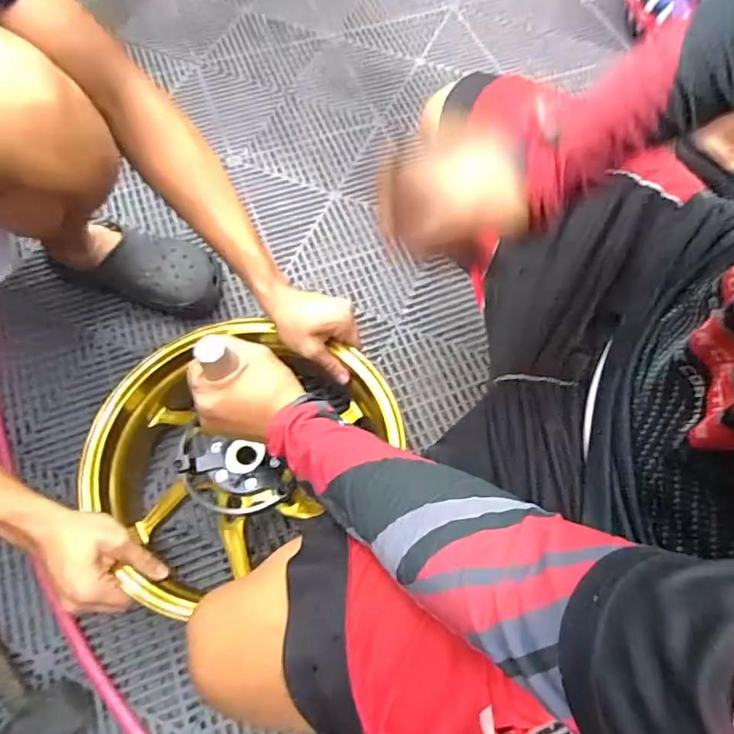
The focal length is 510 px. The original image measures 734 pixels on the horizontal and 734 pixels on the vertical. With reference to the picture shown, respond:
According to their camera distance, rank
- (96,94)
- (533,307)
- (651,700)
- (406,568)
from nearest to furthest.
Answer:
1. (651,700)
2. (406,568)
3. (533,307)
4. (96,94)

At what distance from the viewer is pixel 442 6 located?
116.0 centimetres

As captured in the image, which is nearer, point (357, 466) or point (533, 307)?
point (357, 466)

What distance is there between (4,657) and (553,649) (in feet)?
2.104

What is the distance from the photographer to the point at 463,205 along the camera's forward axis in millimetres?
341

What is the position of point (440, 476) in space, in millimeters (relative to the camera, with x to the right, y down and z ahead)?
(51, 76, 338)

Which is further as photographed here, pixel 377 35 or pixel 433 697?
pixel 377 35

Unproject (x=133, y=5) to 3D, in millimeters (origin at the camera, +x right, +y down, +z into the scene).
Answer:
(-484, -747, 1207)

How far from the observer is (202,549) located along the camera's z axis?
64.1cm

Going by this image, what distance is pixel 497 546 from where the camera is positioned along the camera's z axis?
270 mm

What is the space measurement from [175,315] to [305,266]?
214 millimetres

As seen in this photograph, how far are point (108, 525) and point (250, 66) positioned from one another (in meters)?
0.905

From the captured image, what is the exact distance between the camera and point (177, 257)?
31.85 inches

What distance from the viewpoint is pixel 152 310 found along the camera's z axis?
820mm

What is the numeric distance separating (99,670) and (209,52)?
1.064m

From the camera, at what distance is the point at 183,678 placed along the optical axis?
0.569 metres

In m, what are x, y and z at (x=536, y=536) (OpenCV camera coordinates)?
(0.095, 0.095, 0.271)

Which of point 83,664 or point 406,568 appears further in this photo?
point 83,664

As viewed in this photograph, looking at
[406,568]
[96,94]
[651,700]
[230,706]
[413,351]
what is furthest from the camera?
[413,351]

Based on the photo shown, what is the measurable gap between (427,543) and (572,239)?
0.312 meters

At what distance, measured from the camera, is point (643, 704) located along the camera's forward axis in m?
0.164

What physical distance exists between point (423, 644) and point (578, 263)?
33.9 centimetres

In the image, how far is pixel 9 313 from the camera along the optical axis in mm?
809
